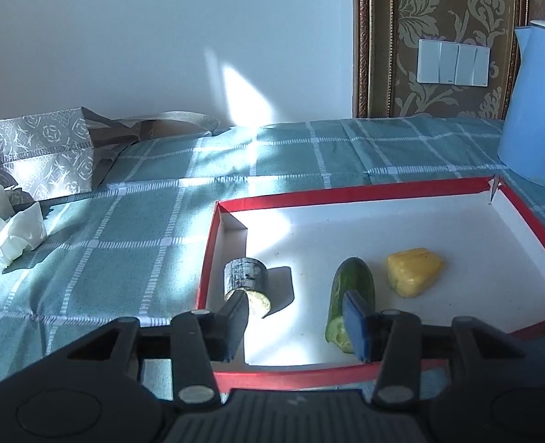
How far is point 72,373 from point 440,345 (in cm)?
9.6

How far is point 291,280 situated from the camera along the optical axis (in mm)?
284

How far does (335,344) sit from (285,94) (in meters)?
0.571

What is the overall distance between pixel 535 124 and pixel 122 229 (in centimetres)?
55.4

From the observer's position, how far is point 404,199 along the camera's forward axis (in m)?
0.337

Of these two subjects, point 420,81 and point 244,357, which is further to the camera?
point 420,81

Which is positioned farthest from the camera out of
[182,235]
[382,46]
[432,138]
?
[382,46]

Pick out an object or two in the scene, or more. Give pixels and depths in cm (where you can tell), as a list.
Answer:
- woven checked tablecloth (134,244): 34.2 cm
- matt cardboard tray (535,217)

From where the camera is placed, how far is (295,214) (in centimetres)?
34.2

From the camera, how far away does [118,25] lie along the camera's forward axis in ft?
1.843

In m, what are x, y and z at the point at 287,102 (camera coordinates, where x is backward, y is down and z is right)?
(-0.688, -0.251, 0.029)

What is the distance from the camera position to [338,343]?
217 mm

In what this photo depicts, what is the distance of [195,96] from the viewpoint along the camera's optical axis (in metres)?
0.679

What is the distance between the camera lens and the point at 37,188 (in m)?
0.407

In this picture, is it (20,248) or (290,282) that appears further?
(20,248)

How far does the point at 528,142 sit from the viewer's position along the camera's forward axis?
0.370 metres

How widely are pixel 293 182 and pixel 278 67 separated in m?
0.353

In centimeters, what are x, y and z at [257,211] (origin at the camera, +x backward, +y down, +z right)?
(-34.2, -1.0, -1.5)
